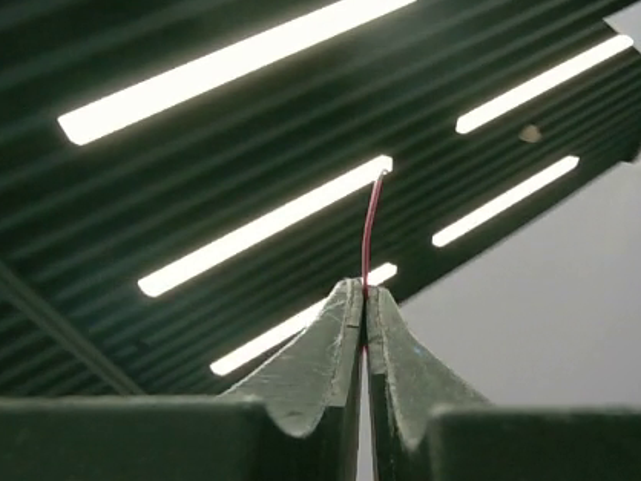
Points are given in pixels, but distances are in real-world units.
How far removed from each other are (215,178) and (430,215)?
132.1 cm

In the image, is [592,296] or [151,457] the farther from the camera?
[592,296]

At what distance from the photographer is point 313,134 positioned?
2.206 m

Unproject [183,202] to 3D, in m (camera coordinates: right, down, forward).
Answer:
(-0.460, -0.128, 2.075)

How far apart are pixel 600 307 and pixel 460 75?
1.836m

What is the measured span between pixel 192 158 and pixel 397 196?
111.7 centimetres

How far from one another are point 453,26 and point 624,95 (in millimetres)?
1676

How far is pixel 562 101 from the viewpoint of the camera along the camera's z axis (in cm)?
300.9

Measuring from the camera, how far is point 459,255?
3463 mm

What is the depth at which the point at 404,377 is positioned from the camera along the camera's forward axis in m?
0.085

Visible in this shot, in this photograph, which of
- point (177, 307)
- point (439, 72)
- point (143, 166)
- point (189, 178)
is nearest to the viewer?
point (143, 166)

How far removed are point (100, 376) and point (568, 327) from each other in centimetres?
206.1

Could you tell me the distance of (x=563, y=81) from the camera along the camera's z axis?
288.4cm

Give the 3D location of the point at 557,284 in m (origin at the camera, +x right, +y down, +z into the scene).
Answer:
(0.315, 0.058, 0.778)

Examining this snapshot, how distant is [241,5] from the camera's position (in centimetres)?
165.1

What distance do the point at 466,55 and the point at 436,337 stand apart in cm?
186.7

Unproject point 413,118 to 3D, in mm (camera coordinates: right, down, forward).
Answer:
(383, -502, 2442)

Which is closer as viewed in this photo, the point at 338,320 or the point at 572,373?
the point at 338,320

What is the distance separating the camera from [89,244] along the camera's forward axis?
1.993 metres

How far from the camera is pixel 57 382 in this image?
2.368 metres

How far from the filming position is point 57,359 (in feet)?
7.480

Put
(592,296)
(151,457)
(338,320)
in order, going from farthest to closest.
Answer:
1. (592,296)
2. (338,320)
3. (151,457)

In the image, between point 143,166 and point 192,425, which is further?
point 143,166
